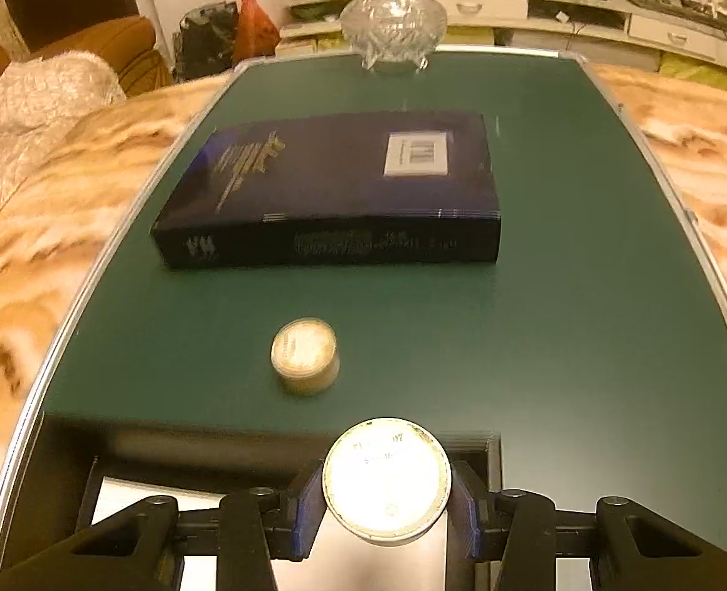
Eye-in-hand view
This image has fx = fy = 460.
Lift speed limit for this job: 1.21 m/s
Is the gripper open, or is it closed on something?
Closed on a round object
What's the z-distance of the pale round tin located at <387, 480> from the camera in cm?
Roughly 12.1cm
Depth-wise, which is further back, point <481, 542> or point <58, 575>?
Point <481, 542>
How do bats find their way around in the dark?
Many bats use echolocation, making high-pitched calls and listening for the echoes.
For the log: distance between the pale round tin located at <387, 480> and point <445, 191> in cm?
Roughly 25.0cm
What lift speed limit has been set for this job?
1.21 m/s
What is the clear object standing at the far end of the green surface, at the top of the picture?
A glass bowl
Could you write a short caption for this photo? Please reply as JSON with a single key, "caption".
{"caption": "A gripper above a green tabletop with a dark box and a glass bowl"}
